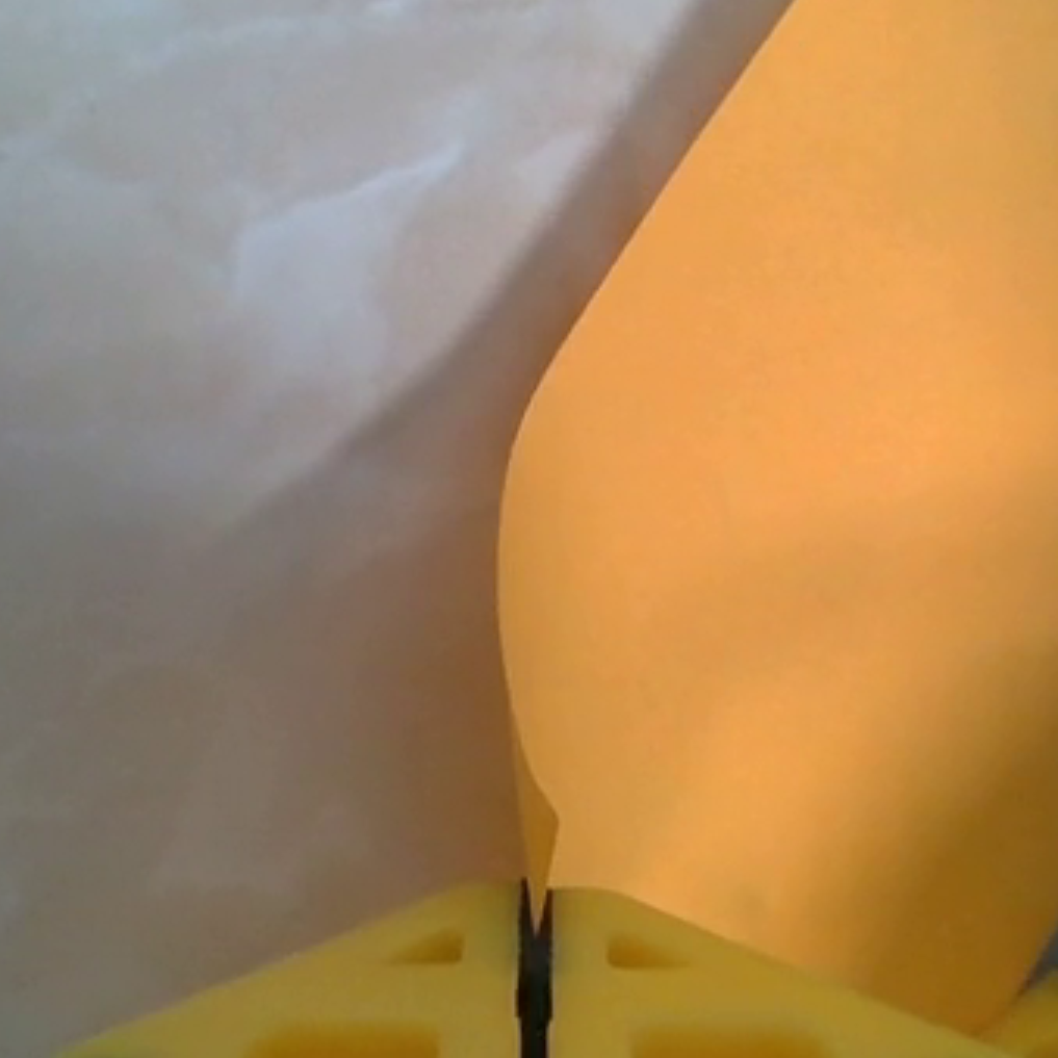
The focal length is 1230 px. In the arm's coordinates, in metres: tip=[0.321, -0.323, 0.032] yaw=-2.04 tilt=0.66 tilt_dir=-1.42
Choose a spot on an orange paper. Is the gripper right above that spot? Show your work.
Orange paper: pixel (928, 450)
Spot straight below the gripper: (441, 878)
Error right in the image ≈ 0.051 m
Error up in the image ≈ 0.036 m
Image right, in the arm's axes = (cos(yaw), sin(yaw)) = (cos(-2.04), sin(-2.04)) = (-0.452, -0.892)
Image up, in the arm's axes = (-sin(yaw), cos(yaw)) = (0.892, -0.452)
Move = error right × image right + error up × image up = 0.051 × (-0.452, -0.892) + 0.036 × (0.892, -0.452) = (0.009, -0.062) m
Target = tip + move = (0.321, -0.323) + (0.009, -0.062) = (0.330, -0.385) m
Distance to move = √(0.009² + (-0.062)²) = 0.063 m
Lined up (within 0.02 m)? 0.063 ≥ 0.02, so no
